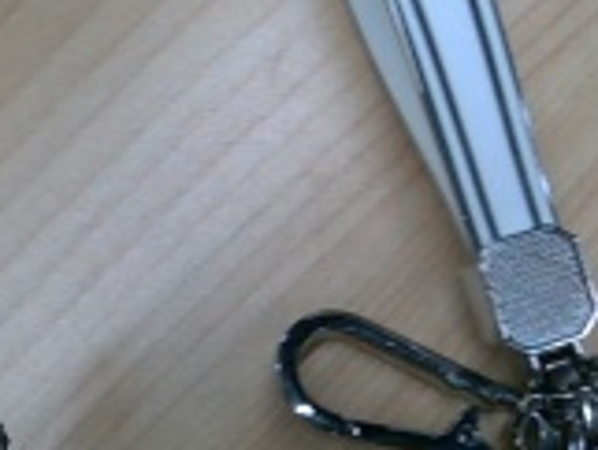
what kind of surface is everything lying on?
a light wood-grain surface
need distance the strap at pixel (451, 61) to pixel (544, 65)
I get 2.9cm.
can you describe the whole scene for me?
a pale, dark-striped strap comes down from the top right and ends in a textured silver metal piece. below it is a shiny dark metal clip, next to some jumbled metal hardware at the bottom right. the rest of the view is mostly bare light wood, with a bit of something dark at the bottom left edge.
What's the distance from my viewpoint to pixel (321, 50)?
That's 14.7cm.
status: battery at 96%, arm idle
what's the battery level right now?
96%
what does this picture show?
a pale strap with dark stripes and a shiny metal clip lying on a light wooden surface.
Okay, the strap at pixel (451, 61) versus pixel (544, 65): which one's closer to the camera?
The strap at pixel (451, 61) is closer.
